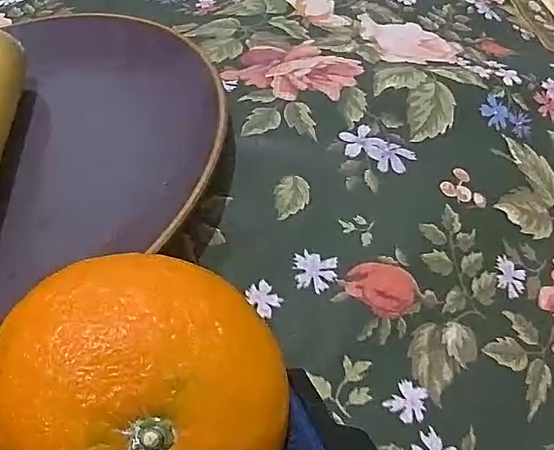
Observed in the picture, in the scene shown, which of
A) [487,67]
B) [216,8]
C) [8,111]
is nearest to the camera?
[8,111]

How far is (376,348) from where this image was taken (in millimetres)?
143

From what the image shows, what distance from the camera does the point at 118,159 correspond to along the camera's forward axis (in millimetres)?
184

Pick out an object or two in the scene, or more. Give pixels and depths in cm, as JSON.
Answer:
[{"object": "flowered tablecloth", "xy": [446, 163], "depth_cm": 19.5}]

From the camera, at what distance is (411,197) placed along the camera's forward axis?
0.594 ft

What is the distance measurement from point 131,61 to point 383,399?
0.539 ft

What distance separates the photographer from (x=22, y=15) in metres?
0.293

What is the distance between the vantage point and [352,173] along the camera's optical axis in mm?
186

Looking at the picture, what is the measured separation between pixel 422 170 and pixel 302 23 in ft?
0.391

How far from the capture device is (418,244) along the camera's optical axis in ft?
0.552

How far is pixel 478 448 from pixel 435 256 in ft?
0.203

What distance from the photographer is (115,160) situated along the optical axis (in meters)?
0.184

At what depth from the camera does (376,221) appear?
173 millimetres

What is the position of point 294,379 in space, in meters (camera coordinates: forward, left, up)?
(0.107, -0.005, -0.032)

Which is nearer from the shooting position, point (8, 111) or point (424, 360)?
point (424, 360)

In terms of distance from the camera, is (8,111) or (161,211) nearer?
(161,211)

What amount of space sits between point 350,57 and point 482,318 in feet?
0.456

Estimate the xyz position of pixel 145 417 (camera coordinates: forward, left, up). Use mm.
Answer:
(81, 21, -32)
